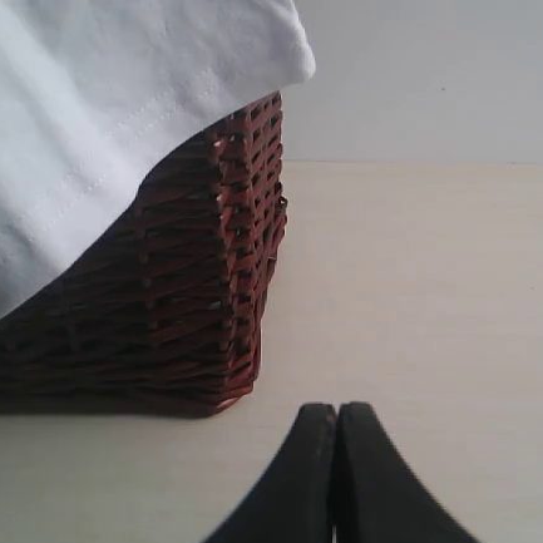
[request] Suppose someone pokes the T-shirt at <60, 112> so it slides left in the picture; does it go toward the centre or away from the centre of the frame?
[reply] away from the centre
[request] Is the T-shirt at <60, 112> closer to the image's right edge than to its left edge?
[reply] no
